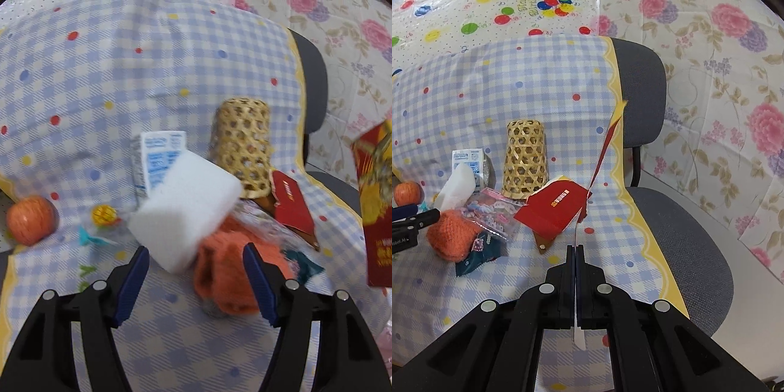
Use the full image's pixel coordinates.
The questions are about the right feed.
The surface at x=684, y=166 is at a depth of 18.4in.
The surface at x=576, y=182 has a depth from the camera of 16.0in.
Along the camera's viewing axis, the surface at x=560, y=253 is 9.5in out.
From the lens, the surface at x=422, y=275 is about 6.1in away.
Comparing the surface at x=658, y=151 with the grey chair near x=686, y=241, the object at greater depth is the surface at x=658, y=151.
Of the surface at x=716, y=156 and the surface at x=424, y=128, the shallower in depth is the surface at x=424, y=128.
